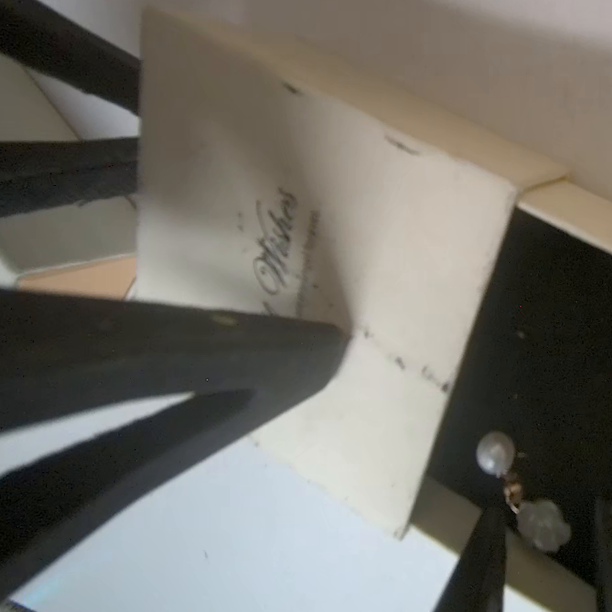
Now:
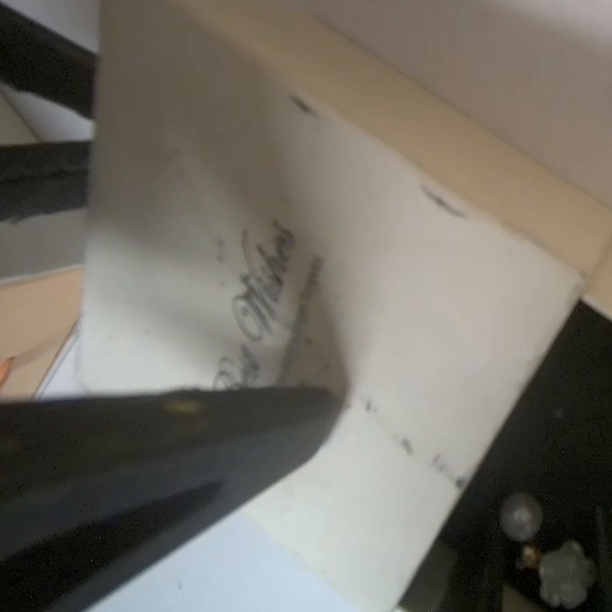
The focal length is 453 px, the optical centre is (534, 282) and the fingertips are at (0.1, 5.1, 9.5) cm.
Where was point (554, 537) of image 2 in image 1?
[533, 489]
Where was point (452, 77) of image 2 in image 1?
[435, 79]
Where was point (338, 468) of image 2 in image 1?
[349, 397]
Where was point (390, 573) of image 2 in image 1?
[399, 488]
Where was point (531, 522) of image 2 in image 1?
[505, 456]
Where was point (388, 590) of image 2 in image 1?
[400, 505]
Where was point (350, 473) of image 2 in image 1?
[359, 399]
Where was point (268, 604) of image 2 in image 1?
[285, 563]
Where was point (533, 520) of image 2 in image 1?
[507, 454]
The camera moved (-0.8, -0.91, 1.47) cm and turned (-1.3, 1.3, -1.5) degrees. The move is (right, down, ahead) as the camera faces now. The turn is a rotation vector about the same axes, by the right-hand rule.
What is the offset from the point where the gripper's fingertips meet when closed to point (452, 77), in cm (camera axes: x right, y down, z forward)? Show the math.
Same point in image 1: (435, 79)
Lens distortion: small
Without the rotation = (435, 79) rotated by (1.3, -1.3, 1.5) degrees = (429, 63)
Disparity in x = 429 - 452 = -23 px
Pixels from centre = 429 - 534 = -105 px
Depth = (focal length * move right - pixels from centre * move ahead) / disparity = (453 * (-0.8) - (-105) * 1.47) / (-23) = (-362.4 - (-154.35)) / (-23) = -208.05 / (-23) = 9.0 cm
Right of the camera ≈ -1.7 cm
Down from the camera ≈ -3.8 cm
Offset = (right, down, depth) - fingertips = (-1.7, -3.8, 9.0) - (0.1, 5.1, 9.5) = (-1.8, -8.9, -0.5) cm
Is that point where the fingertips would close? no
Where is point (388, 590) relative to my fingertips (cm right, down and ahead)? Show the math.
Same point in image 1: (400, 505)
Lens distortion: small
Without the rotation = (400, 505) rotated by (1.3, -1.3, 1.5) degrees = (385, 490)
Disparity in y = 490 - 590 = -100 px
Pixels from centre = 490 - 282 = 208 px
Depth = (focal length * move down - pixels from centre * move ahead) / disparity = (453 * (-0.91) - 208 * 1.47) / (-100) = (-412.23 - 305.76) / (-100) = -717.99 / (-100) = 7.2 cm
Right of the camera ≈ -2.3 cm
Down from the camera ≈ 4.6 cm
Offset = (right, down, depth) - fingertips = (-2.3, 4.6, 7.2) - (0.1, 5.1, 9.5) = (-2.4, -0.5, -2.3) cm
Is that point where the fingertips would close? maybe
